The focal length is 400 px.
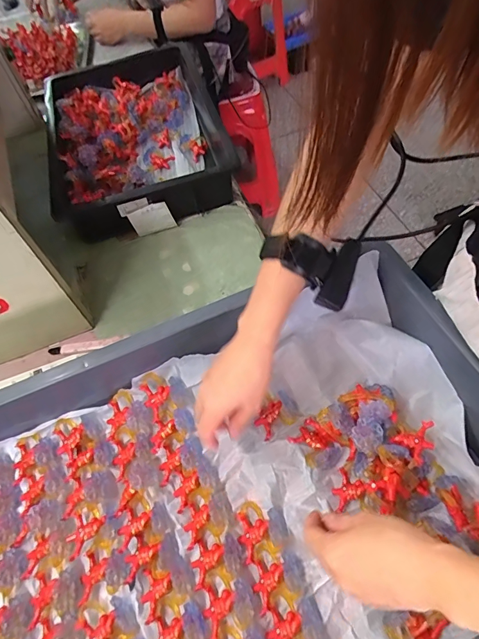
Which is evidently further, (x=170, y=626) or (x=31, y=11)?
(x=31, y=11)

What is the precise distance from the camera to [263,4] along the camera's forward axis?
2285 millimetres

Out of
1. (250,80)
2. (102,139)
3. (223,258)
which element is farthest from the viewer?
(250,80)

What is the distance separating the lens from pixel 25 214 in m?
0.78

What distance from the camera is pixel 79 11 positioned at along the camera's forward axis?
4.088 ft

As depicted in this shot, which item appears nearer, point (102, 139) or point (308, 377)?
point (308, 377)

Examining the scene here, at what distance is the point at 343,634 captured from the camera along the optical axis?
1.259ft

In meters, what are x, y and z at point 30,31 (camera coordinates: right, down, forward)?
(-0.581, -0.800, 1.122)

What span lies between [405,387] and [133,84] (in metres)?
0.86

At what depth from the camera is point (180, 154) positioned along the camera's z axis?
2.702 ft

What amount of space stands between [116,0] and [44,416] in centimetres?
153.3

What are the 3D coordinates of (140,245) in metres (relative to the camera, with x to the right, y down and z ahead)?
(-0.177, -0.131, 0.720)

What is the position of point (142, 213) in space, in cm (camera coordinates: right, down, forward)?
(-16.6, -18.3, 69.5)

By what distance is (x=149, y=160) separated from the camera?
2.692 feet

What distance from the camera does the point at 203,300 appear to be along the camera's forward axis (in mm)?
651

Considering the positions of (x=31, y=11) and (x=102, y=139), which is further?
(x=31, y=11)

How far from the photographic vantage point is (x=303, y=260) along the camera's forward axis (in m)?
0.38

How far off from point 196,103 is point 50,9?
0.74 m

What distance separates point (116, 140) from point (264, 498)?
29.60 inches

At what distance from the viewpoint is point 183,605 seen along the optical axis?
389mm

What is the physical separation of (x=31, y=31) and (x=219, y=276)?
1.00 meters

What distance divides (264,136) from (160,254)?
989mm

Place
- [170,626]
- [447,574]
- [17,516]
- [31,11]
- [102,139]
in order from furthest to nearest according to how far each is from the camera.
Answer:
[31,11], [102,139], [17,516], [170,626], [447,574]
